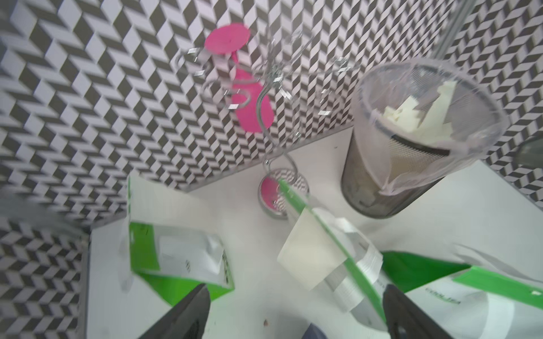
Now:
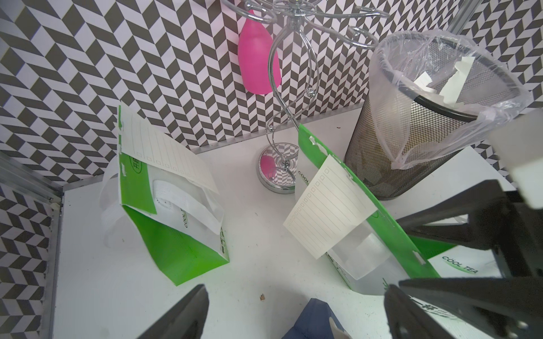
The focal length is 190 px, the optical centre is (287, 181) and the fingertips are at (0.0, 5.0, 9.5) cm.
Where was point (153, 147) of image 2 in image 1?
[158, 207]
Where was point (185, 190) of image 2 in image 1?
[187, 240]
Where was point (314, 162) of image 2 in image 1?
[296, 209]
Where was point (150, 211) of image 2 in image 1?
[155, 269]
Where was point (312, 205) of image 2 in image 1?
[298, 247]
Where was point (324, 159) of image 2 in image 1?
[301, 210]
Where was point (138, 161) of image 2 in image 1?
[145, 224]
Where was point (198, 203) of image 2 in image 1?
[199, 250]
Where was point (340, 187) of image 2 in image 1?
[318, 235]
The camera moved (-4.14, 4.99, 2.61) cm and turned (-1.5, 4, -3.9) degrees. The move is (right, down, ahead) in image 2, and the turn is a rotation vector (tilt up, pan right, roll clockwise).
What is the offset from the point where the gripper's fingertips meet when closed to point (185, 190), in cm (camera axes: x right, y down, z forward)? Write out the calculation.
In image 1: (187, 240)
Lens distortion: small, but non-square pixels can throw off triangulation
Depth by eye ~ 24.3 cm
Right of the camera = (x - centre x) * depth / focal length = (185 - 287) * 24.3 / 190 = -13.0 cm
Down from the camera = (y - centre y) * depth / focal length = (190 - 181) * 24.3 / 190 = 1.2 cm
From the fingertips = (right, down, depth) - fingertips = (-13.0, 1.2, 24.3) - (0.0, 5.0, 9.5) = (-13.0, -3.8, 14.8) cm
Is that point where the fingertips would close? no
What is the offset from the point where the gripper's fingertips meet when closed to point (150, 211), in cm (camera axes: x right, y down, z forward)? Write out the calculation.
In image 1: (155, 269)
Lens distortion: small, but non-square pixels can throw off triangulation
Depth by eye ~ 18.1 cm
Right of the camera ~ -13.2 cm
Down from the camera ~ 2.7 cm
From the fingertips = (right, down, depth) - fingertips = (-13.2, 2.7, 18.1) - (0.0, 5.0, 9.5) = (-13.2, -2.3, 8.6) cm
Is that point where the fingertips would close? no
